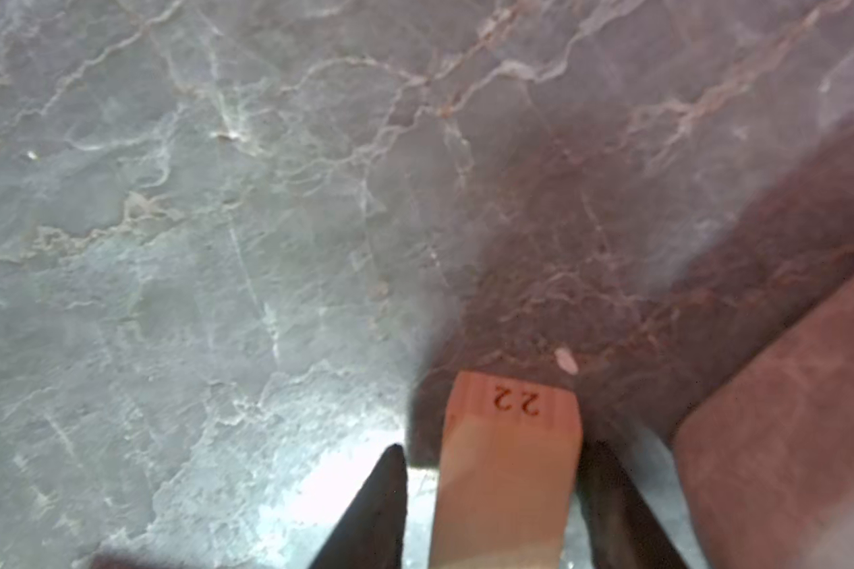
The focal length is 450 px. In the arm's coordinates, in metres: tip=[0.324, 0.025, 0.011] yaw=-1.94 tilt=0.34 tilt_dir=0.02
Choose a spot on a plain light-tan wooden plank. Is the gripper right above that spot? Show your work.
Plain light-tan wooden plank: pixel (513, 424)
Spot straight below the gripper: (493, 476)
Gap right in the image ~ 0.005 m
Gap up in the image ~ 0.017 m
Image right, in the arm's axes = (cos(yaw), sin(yaw)) = (cos(-1.94), sin(-1.94)) = (-0.361, -0.933)
Image up, in the arm's axes = (-sin(yaw), cos(yaw)) = (0.933, -0.361)
Move = gap right * image right + gap up * image up = 0.005 * (-0.361, -0.933) + 0.017 * (0.933, -0.361) = (0.014, -0.011) m
Goal = tip + move = (0.324, 0.025) + (0.014, -0.011) = (0.338, 0.014) m
Distance to move = sqrt(0.014**2 + (-0.011)**2) = 0.018 m
Lined up (within 0.02 m)? 0.018 < 0.02, so yes
